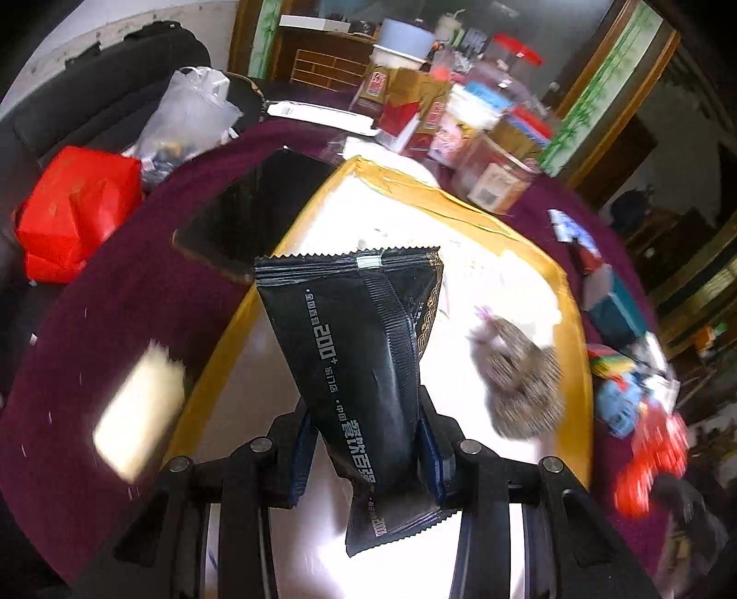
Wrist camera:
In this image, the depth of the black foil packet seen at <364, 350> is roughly 85 mm.
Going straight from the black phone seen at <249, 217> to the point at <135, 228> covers 93 mm.
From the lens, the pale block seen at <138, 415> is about 92 mm away.
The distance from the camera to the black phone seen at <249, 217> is 181 mm.
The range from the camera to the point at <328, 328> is 85 mm.
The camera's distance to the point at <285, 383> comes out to 138 mm.
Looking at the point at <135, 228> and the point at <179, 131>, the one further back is the point at <179, 131>.
